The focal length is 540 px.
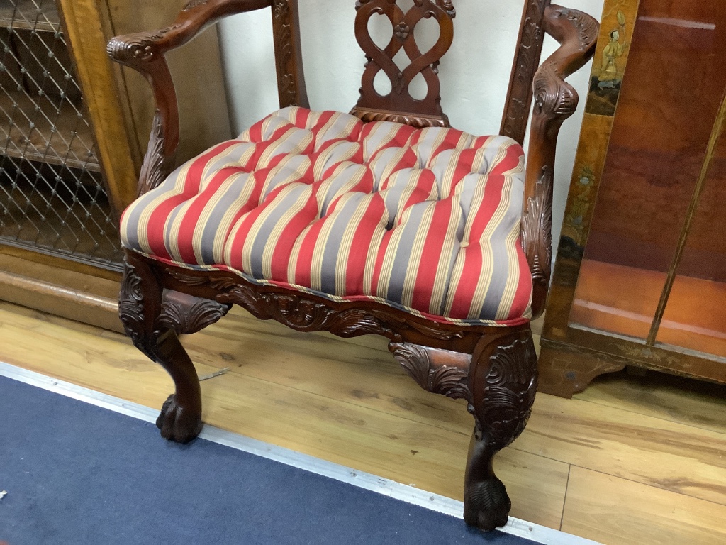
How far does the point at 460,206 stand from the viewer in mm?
760

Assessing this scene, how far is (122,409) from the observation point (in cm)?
110

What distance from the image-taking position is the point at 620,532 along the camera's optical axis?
34.9 inches

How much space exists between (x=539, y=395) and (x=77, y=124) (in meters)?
1.19

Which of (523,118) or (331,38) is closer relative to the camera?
(523,118)

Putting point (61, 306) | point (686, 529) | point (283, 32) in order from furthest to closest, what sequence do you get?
point (61, 306) > point (283, 32) > point (686, 529)

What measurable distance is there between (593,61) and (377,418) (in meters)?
0.74

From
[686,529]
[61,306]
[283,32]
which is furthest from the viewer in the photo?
[61,306]

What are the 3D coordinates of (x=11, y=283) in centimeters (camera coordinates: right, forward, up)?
(-86, 133, -3)

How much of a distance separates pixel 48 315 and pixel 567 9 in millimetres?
1324

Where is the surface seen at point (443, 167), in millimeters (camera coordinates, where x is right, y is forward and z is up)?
(128, 865, 168)

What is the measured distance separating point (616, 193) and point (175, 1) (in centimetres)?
96

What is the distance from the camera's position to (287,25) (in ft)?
3.58

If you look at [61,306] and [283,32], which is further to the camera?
[61,306]

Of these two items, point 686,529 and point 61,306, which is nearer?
point 686,529

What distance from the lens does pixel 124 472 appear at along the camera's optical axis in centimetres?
98

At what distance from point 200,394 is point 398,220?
54 cm

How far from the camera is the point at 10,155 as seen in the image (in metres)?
1.28

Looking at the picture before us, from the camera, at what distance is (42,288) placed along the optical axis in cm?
130

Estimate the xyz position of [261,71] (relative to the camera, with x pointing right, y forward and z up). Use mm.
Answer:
(-266, 1429, 529)

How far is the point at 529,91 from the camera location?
1002 mm

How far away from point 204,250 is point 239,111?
34.9 inches

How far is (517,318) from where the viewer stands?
0.65 m
